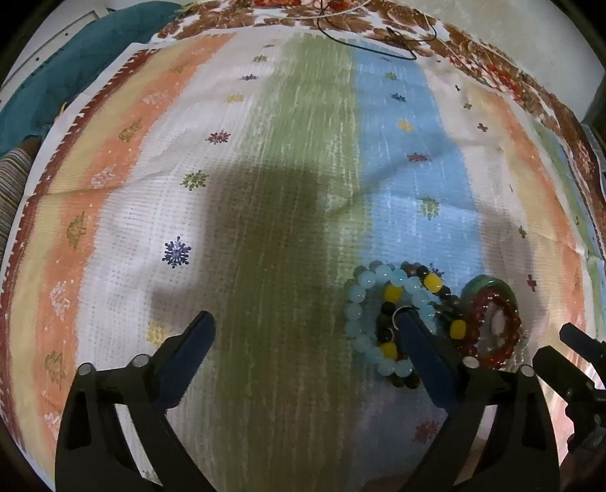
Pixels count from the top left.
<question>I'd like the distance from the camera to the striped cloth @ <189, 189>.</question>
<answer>161 mm.</answer>
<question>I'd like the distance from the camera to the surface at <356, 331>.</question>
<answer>136 mm.</answer>
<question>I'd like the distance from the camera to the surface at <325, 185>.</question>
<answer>174 mm.</answer>
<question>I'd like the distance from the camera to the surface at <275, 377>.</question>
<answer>122 mm.</answer>
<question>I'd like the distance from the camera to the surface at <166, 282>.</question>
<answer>135 mm.</answer>
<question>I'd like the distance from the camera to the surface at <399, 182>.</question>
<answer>179 mm.</answer>
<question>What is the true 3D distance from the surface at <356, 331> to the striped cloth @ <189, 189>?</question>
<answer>158 mm.</answer>
